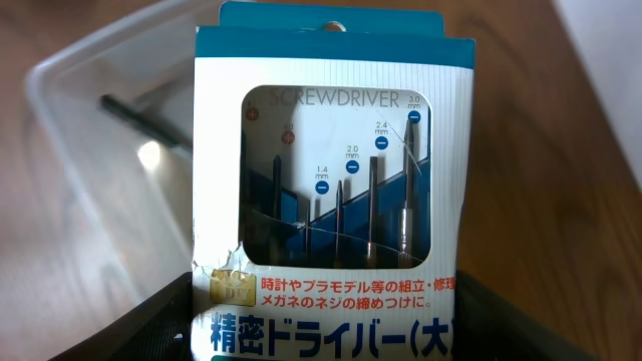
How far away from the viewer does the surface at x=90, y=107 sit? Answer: 34.5 cm
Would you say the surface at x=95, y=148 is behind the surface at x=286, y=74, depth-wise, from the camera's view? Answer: yes
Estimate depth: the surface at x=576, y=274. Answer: 36.8 cm
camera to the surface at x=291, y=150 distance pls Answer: 8.8 cm
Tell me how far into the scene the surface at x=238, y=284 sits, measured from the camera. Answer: 8.1 cm
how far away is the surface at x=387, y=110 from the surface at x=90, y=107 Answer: 37.2 cm
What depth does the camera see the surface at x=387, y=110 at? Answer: 8.7 cm
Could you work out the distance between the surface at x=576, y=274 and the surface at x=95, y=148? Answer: 55.2 cm
